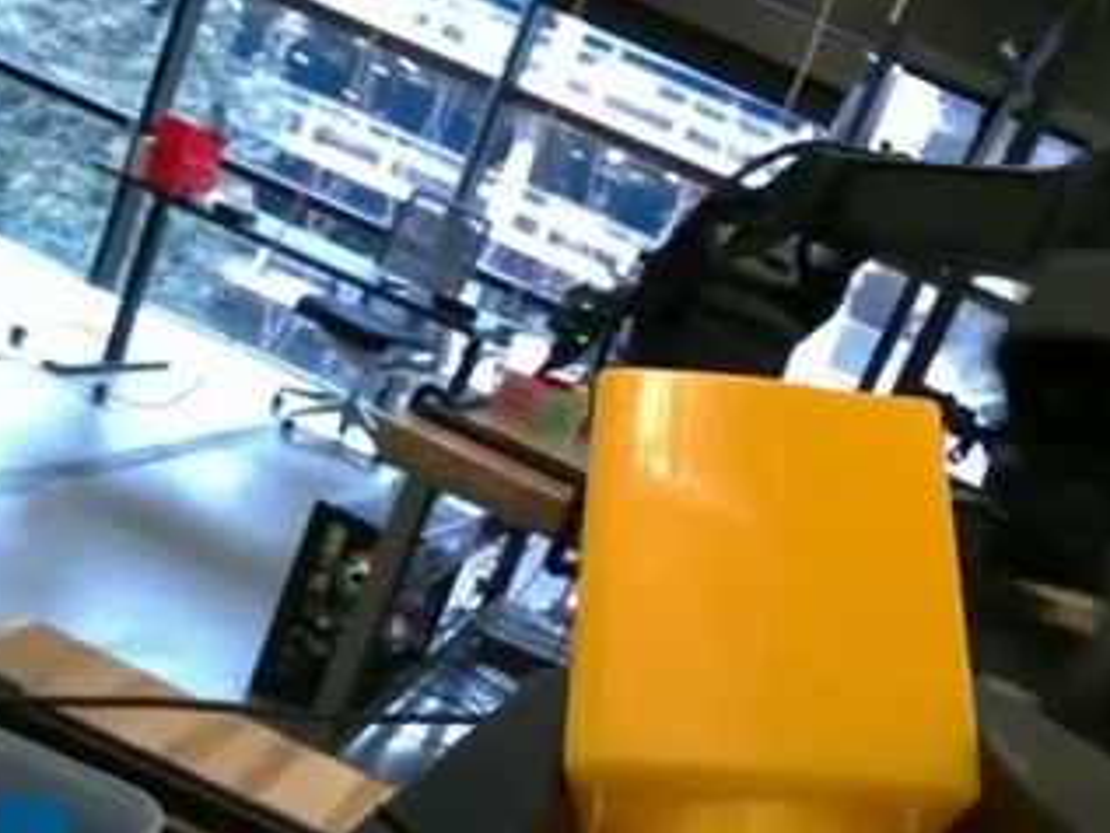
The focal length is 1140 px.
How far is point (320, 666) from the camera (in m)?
2.464
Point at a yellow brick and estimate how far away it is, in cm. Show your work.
Position in the image: (772, 656)
Opposite edges: (564, 743), (977, 756)
Apparent size = sqrt((977 - 564)**2 + (756 - 743)**2) = 413 px
Physical size ~ 3.1 cm
Depth = focal length * physical size / apparent size = 1140 * 3.1 / 413 = 8.6 cm
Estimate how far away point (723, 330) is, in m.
0.552
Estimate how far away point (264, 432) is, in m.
4.453
